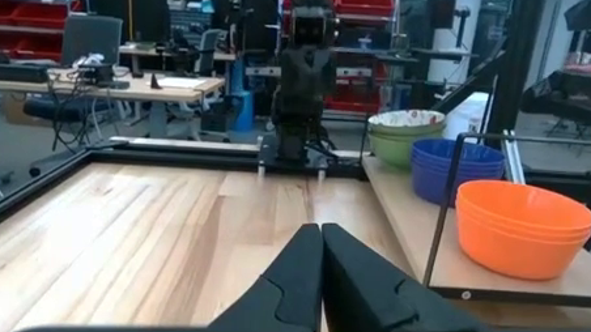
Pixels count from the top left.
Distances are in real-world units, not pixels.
Checking: how far is the spot at pixel x=396, y=220 from the spot at pixel x=377, y=262?
0.435m.
By how much does the camera's distance to the spot at pixel x=446, y=144 exceed its distance to the spot at pixel x=396, y=220?
0.121m.
distance from camera to the spot at pixel x=273, y=157?
0.772m.
